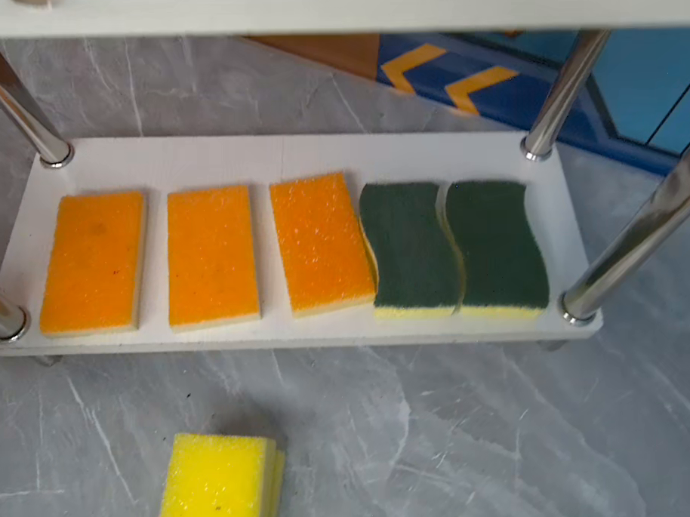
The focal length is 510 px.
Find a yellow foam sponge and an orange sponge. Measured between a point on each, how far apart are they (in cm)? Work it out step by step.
Yellow foam sponge: at (223, 481), depth ≈ 36.2 cm
Orange sponge: at (318, 226), depth ≈ 43.0 cm
Difference across the image ≈ 18.5 cm
Depth difference = 43.0 − 36.2 = 6.8 cm
Straight-line distance = √(difference across the image² + depth difference²) = √(18.5² + 6.8²) = 19.7 cm
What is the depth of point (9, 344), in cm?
40.2
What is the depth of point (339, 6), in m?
0.162
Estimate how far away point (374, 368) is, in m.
0.467
